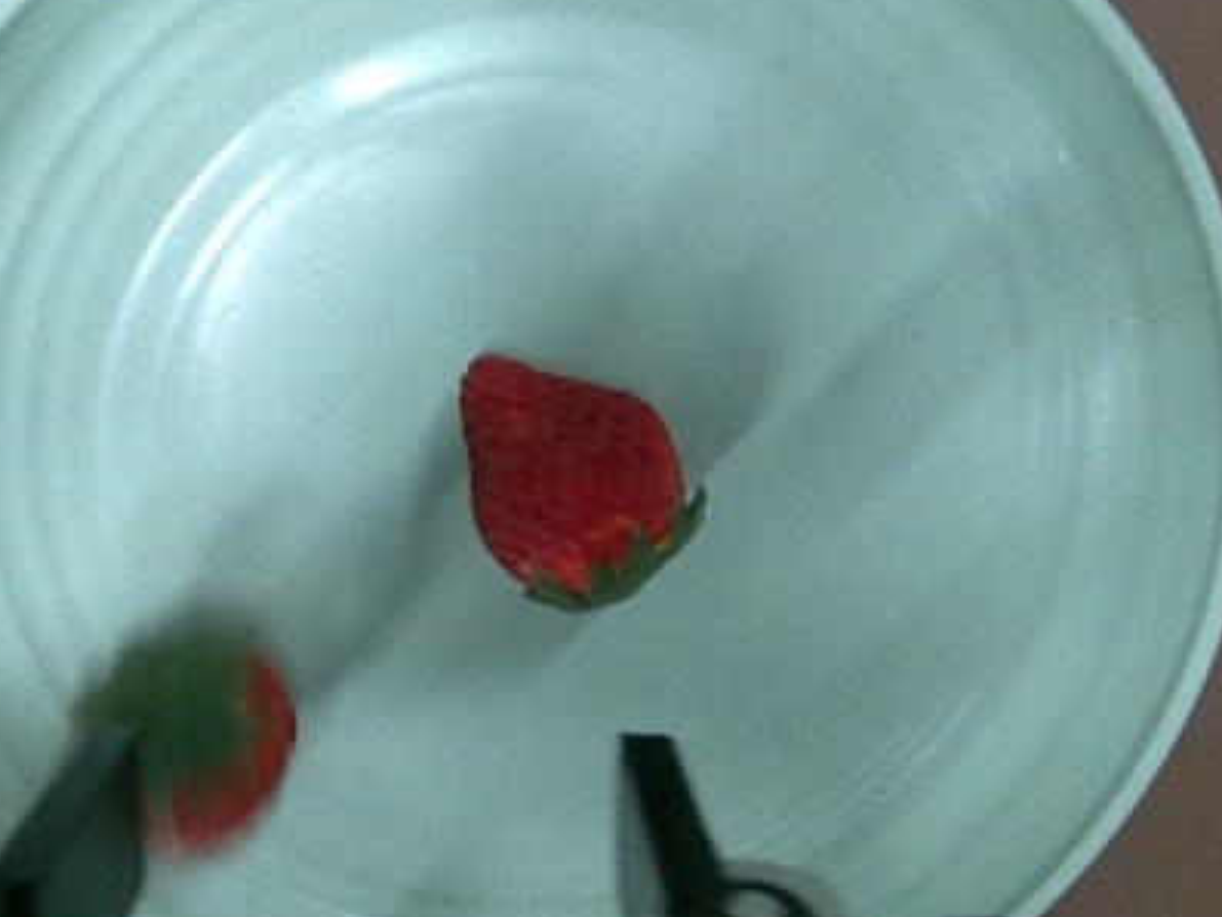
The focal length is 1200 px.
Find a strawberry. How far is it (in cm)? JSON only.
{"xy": [577, 469], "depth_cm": 16.5}
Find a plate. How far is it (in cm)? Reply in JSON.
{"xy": [632, 69], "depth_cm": 17.2}
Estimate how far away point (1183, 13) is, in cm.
17.5
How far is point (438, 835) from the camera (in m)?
0.19
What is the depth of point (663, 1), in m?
0.17
